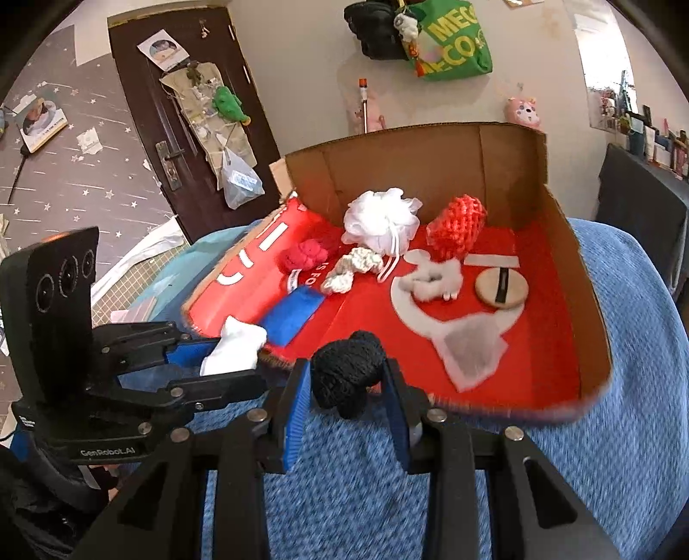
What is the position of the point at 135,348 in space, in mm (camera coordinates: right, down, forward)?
(-136, 32, 130)

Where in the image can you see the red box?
(594, 301)

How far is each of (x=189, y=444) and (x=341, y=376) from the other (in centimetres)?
6.7

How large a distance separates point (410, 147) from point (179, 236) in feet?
3.551

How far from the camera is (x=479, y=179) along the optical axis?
0.870ft

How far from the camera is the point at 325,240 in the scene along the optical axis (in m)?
0.335

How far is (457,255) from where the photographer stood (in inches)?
9.78

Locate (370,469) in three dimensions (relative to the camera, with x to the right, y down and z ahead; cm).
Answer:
(1.7, 11.2, 14.7)

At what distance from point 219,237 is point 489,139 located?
0.616 metres

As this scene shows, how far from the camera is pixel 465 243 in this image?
0.793 feet

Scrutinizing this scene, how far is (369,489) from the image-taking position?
0.447 feet

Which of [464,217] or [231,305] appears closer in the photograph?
[464,217]

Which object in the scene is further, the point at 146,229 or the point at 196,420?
the point at 146,229

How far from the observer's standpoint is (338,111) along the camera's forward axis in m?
1.118

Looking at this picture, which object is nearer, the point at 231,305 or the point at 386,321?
the point at 386,321

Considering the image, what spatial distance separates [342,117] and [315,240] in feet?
3.867

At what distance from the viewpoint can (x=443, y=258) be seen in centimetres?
27.1

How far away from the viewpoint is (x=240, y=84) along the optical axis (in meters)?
1.069

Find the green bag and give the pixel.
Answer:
(452, 41)
